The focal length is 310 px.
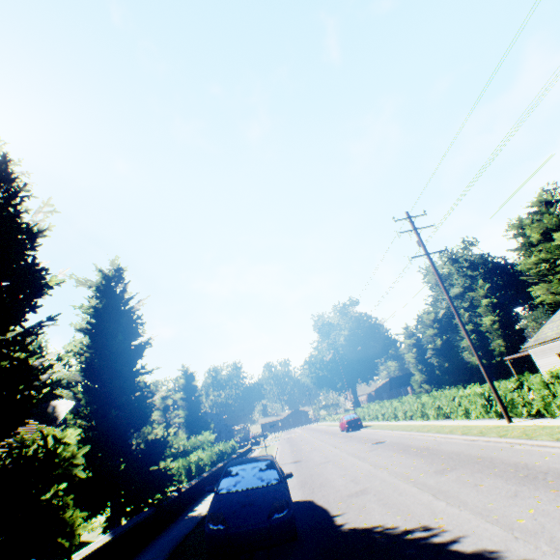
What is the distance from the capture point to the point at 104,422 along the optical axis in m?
10.9

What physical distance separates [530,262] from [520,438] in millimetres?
49690

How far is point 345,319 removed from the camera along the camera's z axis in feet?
209

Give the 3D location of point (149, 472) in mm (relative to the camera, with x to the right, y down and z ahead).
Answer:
(-4610, 6805, 10556)

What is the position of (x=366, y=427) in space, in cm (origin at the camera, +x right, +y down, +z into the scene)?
(886, 1525, 3155)

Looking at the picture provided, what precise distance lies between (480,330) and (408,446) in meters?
42.5

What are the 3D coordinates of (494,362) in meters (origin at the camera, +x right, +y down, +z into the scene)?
(33.64, 13.11, 48.87)

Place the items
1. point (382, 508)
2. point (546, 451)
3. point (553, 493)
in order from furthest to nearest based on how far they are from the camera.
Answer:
point (546, 451) → point (382, 508) → point (553, 493)

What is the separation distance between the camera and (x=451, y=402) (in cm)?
2002

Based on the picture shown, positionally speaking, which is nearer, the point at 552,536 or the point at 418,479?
the point at 552,536

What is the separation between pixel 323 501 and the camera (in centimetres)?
904

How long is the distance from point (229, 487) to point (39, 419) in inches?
1517

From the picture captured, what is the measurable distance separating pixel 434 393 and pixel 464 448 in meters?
11.4

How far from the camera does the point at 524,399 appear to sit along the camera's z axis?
13709 millimetres

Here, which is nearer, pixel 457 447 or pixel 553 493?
pixel 553 493

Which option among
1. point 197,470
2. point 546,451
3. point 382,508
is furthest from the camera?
point 197,470

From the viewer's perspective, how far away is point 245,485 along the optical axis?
7.41 meters

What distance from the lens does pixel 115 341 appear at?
39.7 feet

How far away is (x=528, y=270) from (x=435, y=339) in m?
17.7

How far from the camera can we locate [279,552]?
6.18 m

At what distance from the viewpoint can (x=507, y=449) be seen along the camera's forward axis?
9.98 metres

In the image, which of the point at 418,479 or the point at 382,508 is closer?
the point at 382,508

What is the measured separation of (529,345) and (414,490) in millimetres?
22642
